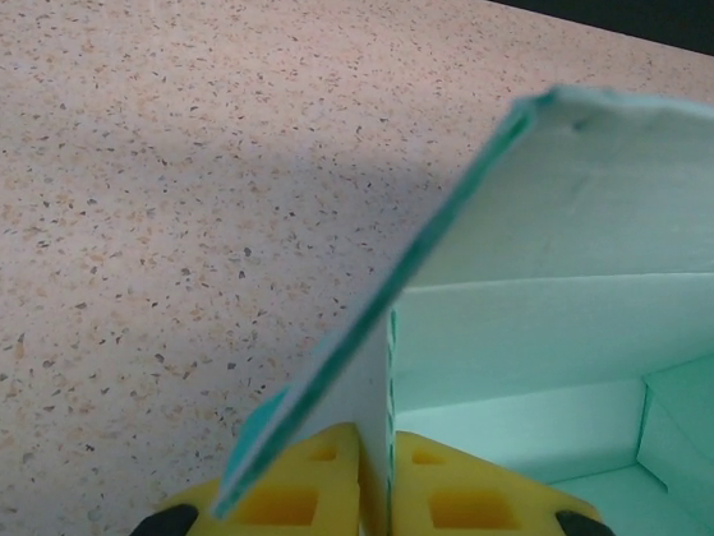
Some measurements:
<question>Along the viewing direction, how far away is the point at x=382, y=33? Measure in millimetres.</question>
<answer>I'd say 333 millimetres.</answer>
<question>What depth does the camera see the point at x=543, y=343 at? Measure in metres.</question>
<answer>It's about 0.131 metres away.</answer>
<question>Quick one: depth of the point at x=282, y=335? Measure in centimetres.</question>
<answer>The camera is 19.9 centimetres from the point at x=282, y=335.</answer>
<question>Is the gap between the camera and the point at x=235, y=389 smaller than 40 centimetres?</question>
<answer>Yes.</answer>
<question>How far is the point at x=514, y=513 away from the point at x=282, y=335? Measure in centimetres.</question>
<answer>Around 14.4 centimetres.</answer>
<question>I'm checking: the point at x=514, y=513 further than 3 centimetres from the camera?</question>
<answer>Yes.</answer>
